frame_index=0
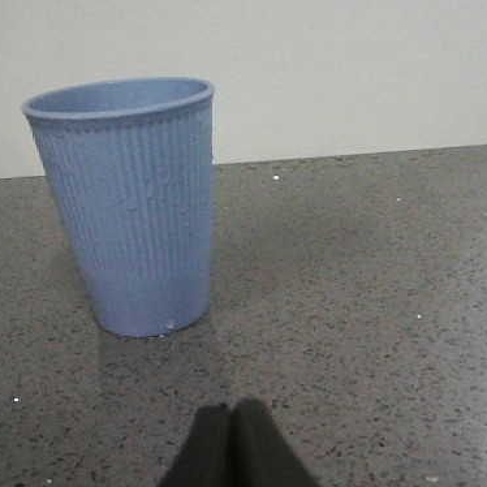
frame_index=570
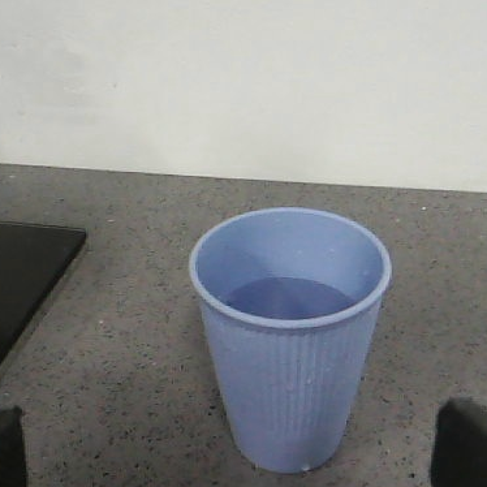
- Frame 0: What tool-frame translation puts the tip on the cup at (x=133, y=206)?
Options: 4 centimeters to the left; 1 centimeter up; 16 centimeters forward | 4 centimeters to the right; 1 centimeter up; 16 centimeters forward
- 4 centimeters to the left; 1 centimeter up; 16 centimeters forward
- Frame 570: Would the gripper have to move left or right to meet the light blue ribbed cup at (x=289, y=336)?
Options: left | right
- right
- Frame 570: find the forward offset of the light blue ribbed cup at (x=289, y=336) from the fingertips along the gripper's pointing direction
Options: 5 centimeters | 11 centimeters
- 11 centimeters
